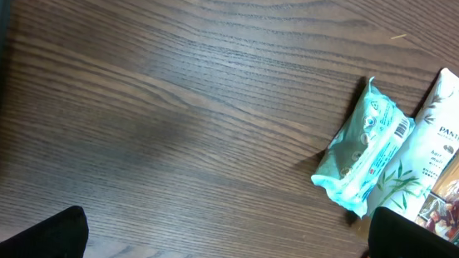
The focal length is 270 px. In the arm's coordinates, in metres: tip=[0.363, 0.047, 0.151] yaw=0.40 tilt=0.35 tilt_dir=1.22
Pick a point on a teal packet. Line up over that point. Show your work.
Teal packet: at (377, 129)
Going straight down, the gripper lands at: (180, 127)
Error right in the image ≈ 0.188 m
Error up in the image ≈ -0.002 m
Image right, in the arm's axes = (cos(yaw), sin(yaw)) = (cos(0.40), sin(0.40)) = (0.921, 0.389)
Image up, in the arm's axes = (-sin(yaw), cos(yaw)) = (-0.389, 0.921)
Move = error right × image right + error up × image up = 0.188 × (0.921, 0.389) + (-0.002) × (-0.389, 0.921) = (0.174, 0.071) m
Goal = tip + move = (0.363, 0.047) + (0.174, 0.071) = (0.537, 0.118) m
Length of the move = √(0.174² + 0.071²) = 0.188 m
Lined up already (within 0.02 m)? 0.188 ≥ 0.02, so no
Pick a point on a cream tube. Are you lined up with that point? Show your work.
Cream tube: at (452, 113)
Going straight down, the gripper lands at: (180, 127)
Error right in the image ≈ 0.288 m
Error up in the image ≈ 0.010 m
Image right, in the arm's axes = (cos(yaw), sin(yaw)) = (cos(0.40), sin(0.40)) = (0.921, 0.389)
Image up, in the arm's axes = (-sin(yaw), cos(yaw)) = (-0.389, 0.921)
Move = error right × image right + error up × image up = 0.288 × (0.921, 0.389) + 0.010 × (-0.389, 0.921) = (0.261, 0.121) m
Goal = tip + move = (0.363, 0.047) + (0.261, 0.121) = (0.624, 0.168) m
Length of the move = √(0.261² + 0.121²) = 0.288 m
Lined up (within 0.02 m)? 0.288 ≥ 0.02, so no
